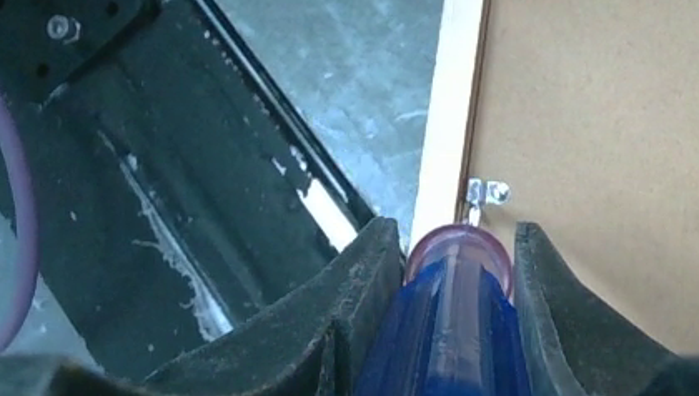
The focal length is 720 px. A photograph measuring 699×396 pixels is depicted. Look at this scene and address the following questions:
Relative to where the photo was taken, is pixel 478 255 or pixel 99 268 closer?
pixel 478 255

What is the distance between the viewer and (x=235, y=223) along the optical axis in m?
0.303

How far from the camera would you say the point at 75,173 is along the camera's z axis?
327mm

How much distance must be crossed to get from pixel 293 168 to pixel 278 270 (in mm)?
40

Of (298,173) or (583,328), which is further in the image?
(298,173)

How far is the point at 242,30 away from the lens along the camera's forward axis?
310 mm

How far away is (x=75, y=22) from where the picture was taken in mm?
326

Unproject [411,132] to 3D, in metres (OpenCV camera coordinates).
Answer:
(0.025, -0.026, 0.281)

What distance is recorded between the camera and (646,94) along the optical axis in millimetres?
239

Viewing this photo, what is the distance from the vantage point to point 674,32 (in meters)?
0.236

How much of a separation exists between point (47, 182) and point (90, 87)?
0.044 m

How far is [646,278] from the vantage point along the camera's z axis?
237 mm

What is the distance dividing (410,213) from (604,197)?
0.247ft

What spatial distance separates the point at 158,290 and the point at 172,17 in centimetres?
11.4

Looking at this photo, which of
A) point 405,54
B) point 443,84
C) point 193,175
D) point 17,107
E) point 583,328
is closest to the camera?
point 583,328

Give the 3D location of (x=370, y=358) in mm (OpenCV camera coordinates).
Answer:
(3, 18, 82)

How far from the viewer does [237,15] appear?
31.2 centimetres

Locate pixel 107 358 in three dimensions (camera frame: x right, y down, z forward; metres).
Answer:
(-0.094, 0.063, 0.315)

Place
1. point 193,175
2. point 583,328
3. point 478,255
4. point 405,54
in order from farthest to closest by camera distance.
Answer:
point 193,175, point 405,54, point 478,255, point 583,328

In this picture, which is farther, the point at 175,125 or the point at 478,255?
the point at 175,125

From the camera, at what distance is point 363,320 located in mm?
94

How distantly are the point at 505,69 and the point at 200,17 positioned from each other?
13.6 centimetres
